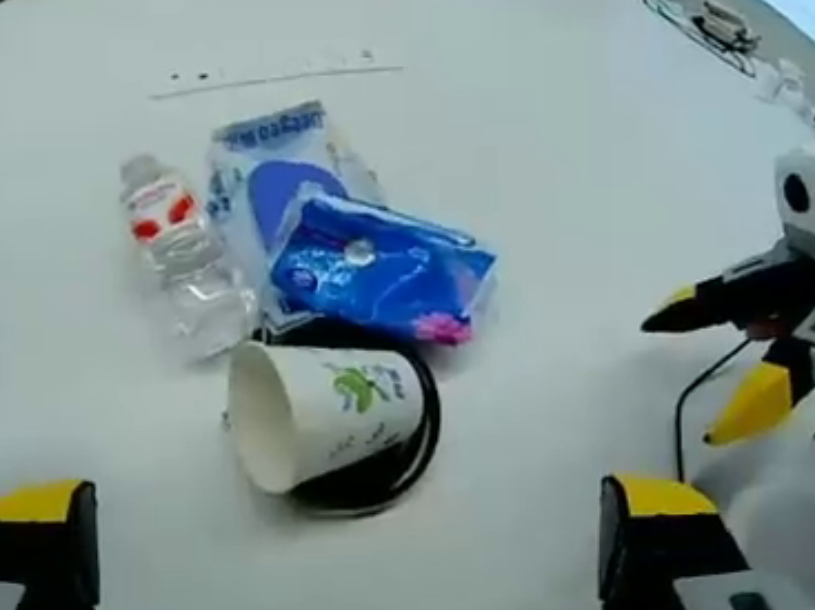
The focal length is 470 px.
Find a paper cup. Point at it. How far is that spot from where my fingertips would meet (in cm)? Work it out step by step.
Where the fingertips would meet: at (340, 458), depth ≈ 12.4 cm
Paper cup: at (314, 411), depth ≈ 18.9 cm
Forward = object depth - fingertip depth = 18.9 - 12.4 = 6.5 cm
Right of the fingertips ≈ -1.2 cm
Down from the fingertips ≈ 0.5 cm
Distance = √(forward² + right² + down²) = √(6.5² + (-1.2)² + 0.5²) = 6.6 cm
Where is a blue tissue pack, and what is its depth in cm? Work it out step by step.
Location: (363, 262)
Edges: (279, 237), (480, 301)
Size in pixels = √((480 - 279)² + (301 - 237)²) = 211 px
Real size ≈ 13.4 cm
Depth = focal length × real size / size in pixels = 470 × 13.4 / 211 = 29.8 cm
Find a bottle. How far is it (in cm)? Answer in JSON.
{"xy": [209, 300], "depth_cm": 27.1}
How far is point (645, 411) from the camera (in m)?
0.283
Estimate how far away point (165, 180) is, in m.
0.298
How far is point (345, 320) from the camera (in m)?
0.277
